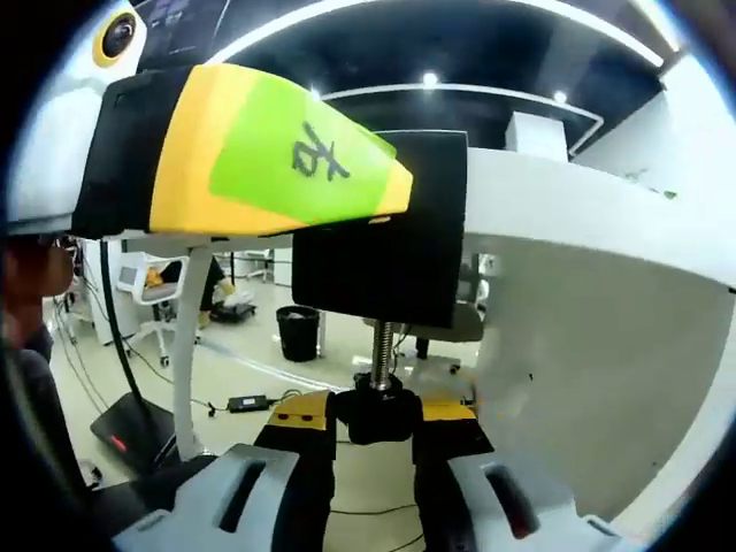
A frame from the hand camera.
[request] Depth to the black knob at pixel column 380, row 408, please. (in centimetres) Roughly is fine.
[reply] 9 centimetres
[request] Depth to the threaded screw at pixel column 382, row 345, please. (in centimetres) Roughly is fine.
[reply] 9 centimetres
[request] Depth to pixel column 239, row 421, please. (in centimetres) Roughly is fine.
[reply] 73 centimetres
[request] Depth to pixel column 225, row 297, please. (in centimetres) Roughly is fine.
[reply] 179 centimetres
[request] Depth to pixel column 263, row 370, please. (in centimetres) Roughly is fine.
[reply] 118 centimetres
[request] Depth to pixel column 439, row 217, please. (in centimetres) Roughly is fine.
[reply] 6 centimetres
